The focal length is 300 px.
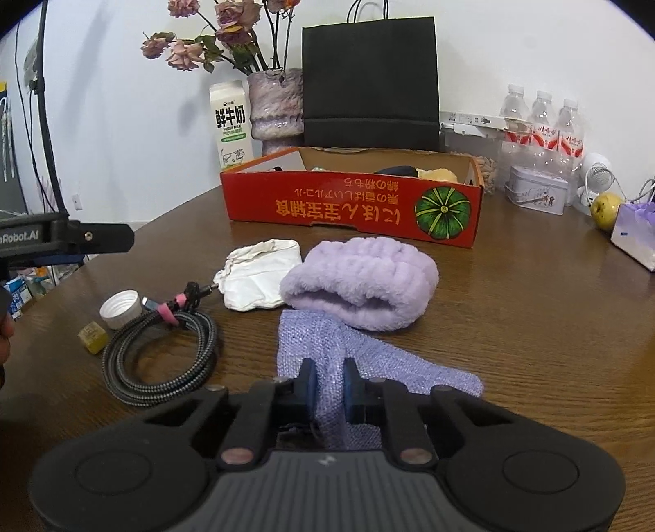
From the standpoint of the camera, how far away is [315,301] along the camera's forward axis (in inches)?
7.86

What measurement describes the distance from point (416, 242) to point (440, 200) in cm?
5.4

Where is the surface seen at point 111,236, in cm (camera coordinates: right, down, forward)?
(-13.1, -3.5, 14.7)

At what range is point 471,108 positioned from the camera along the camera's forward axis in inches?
18.78

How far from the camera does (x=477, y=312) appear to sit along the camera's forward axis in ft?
0.698

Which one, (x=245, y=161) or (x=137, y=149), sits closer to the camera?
(x=245, y=161)

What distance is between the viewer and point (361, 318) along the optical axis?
19.0 centimetres

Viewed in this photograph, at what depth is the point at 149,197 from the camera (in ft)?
2.956

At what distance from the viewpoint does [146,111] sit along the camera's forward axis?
708mm

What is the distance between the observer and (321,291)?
7.76 inches

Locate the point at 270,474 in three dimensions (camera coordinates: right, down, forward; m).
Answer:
(-0.011, 0.034, 0.049)

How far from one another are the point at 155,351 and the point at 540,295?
0.322m

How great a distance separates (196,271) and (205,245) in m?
0.065

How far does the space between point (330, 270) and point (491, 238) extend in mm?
242

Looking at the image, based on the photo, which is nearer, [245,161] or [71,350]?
[71,350]

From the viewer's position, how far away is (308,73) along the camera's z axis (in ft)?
1.492

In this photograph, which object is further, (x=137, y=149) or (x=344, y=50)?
(x=137, y=149)

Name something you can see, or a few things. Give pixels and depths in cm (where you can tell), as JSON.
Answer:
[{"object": "pear", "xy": [606, 209]}, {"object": "coiled braided cable", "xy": [164, 352]}, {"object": "small purple bag", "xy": [637, 237]}, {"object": "flat lilac knitted cloth", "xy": [311, 340]}, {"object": "red cardboard box", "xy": [352, 213], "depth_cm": 32.9}, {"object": "crumpled white cloth", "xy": [258, 274], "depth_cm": 25.3}]
